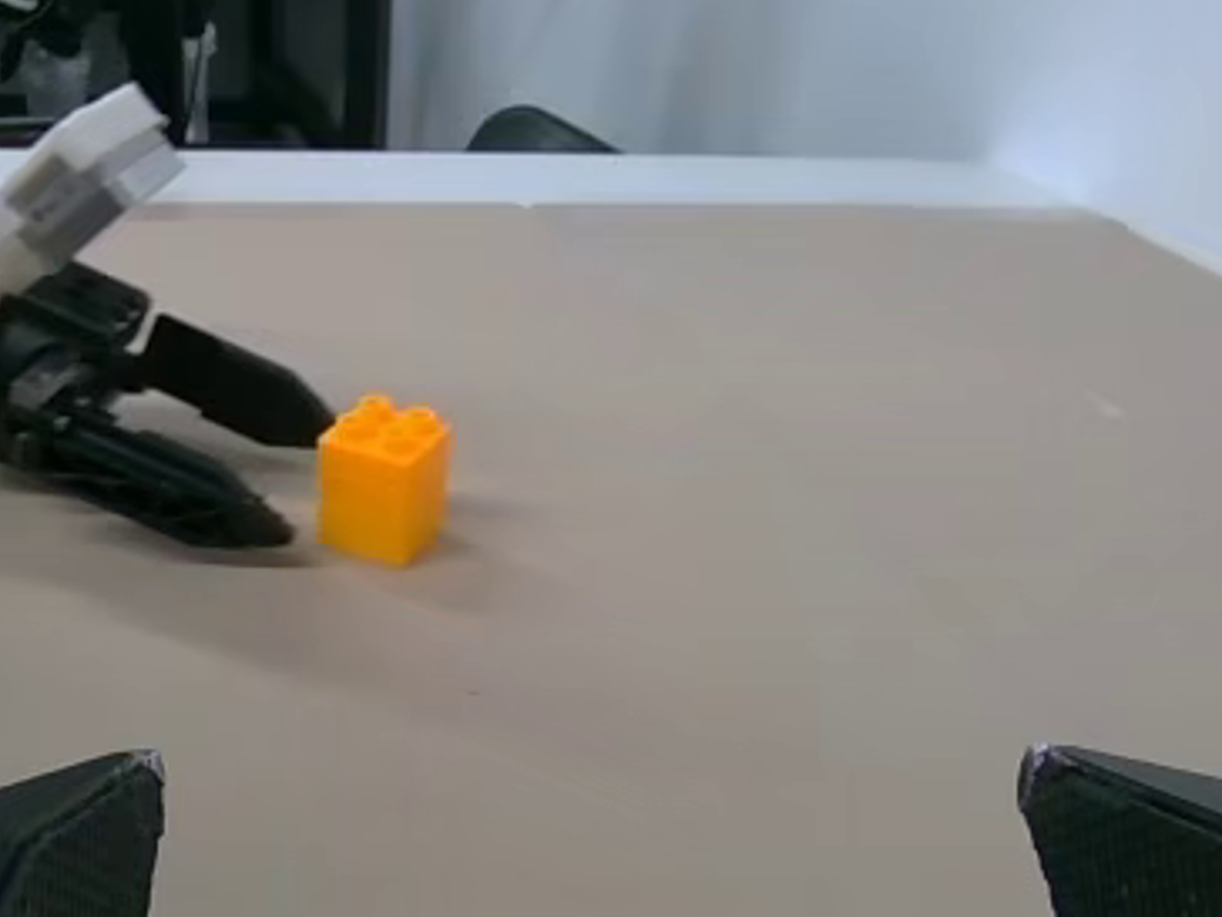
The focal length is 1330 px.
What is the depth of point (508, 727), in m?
0.345
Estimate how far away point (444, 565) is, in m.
0.412
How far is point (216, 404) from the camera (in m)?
0.440
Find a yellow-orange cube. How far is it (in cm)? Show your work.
Position in the image: (384, 451)
Opposite edges: (374, 560), (390, 399)
Apparent size = sqrt((390 - 374)^2 + (560 - 399)^2) = 162 px
Actual size ≈ 4.9 cm
Depth = focal length * actual size / apparent size = 1330 * 4.9 / 162 = 40.2 cm
